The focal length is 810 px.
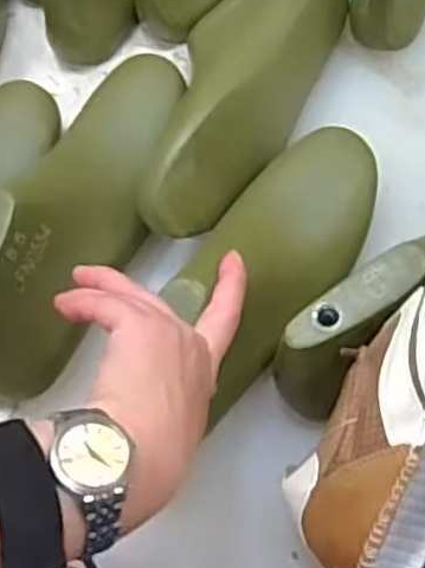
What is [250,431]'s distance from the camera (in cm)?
48.7

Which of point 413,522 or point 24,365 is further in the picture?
point 24,365

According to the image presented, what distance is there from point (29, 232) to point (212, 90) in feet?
0.481

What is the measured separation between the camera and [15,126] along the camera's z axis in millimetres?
571

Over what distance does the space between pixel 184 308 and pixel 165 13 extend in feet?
0.937

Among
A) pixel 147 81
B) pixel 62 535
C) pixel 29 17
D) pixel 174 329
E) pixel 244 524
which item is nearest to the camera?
pixel 62 535

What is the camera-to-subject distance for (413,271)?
41.5 centimetres

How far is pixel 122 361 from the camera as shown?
35.7cm

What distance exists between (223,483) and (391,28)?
34.3cm

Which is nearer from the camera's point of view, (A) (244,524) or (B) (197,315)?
(B) (197,315)

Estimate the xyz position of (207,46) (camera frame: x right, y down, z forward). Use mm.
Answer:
(-3, -167, 568)

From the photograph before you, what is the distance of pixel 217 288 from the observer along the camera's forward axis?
42.6cm

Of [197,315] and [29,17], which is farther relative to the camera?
[29,17]

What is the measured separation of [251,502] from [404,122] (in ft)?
0.948

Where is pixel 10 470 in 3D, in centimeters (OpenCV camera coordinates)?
(-7.1, 6.6, 30.0)

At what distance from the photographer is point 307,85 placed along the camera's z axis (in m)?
0.583

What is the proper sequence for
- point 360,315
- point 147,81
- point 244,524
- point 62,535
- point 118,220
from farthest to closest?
1. point 147,81
2. point 118,220
3. point 244,524
4. point 360,315
5. point 62,535

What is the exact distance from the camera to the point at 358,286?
42.2cm

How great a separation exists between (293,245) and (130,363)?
6.36 inches

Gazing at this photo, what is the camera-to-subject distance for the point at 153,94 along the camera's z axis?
0.564 metres

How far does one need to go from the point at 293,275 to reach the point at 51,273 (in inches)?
5.62

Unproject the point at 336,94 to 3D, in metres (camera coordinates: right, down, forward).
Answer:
(0.092, -0.140, 0.588)

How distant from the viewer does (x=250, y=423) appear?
1.603 feet
